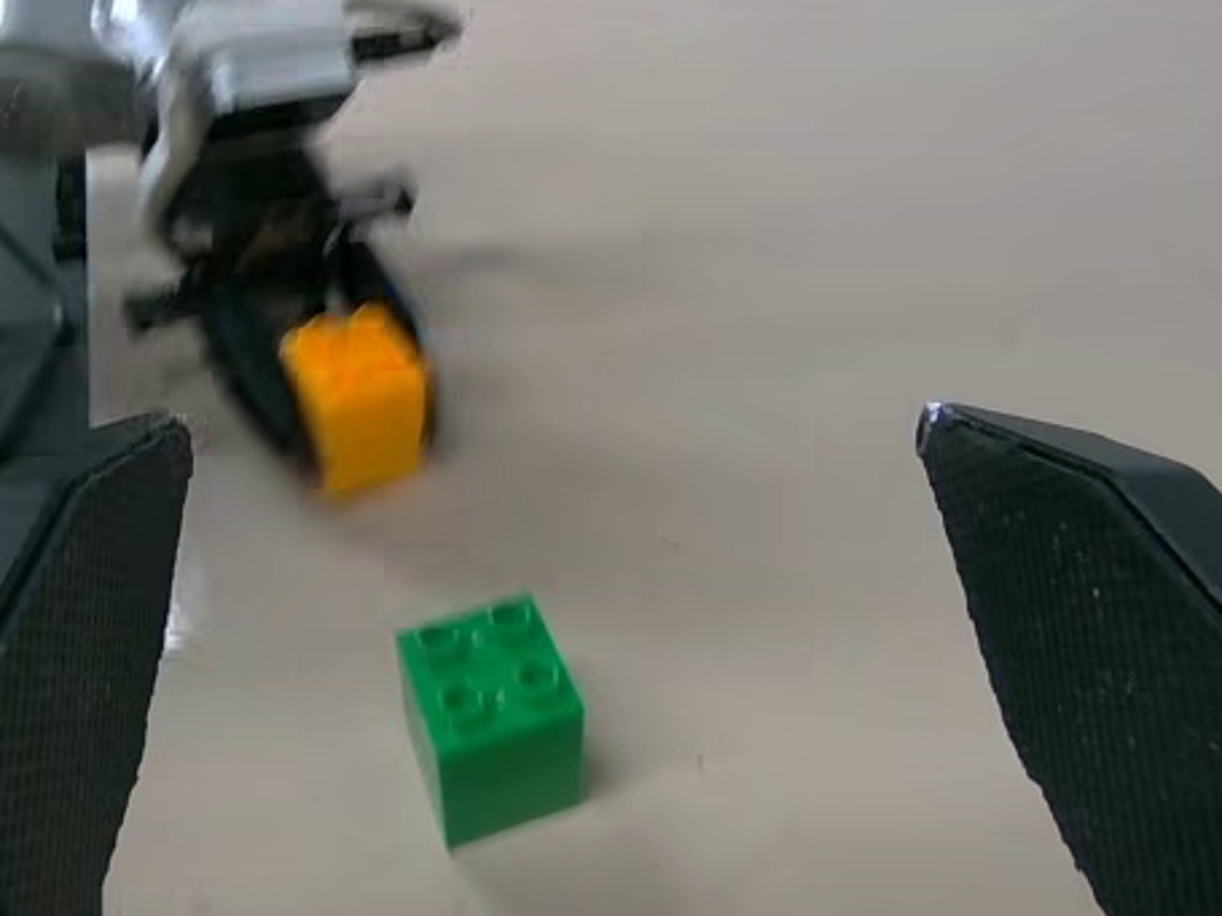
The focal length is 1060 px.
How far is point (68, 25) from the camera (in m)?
0.333
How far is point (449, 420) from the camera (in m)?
0.326
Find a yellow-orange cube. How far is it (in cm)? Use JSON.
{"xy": [355, 398], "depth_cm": 28.8}
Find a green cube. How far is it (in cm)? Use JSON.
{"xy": [492, 718], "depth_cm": 20.9}
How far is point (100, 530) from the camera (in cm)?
7.7
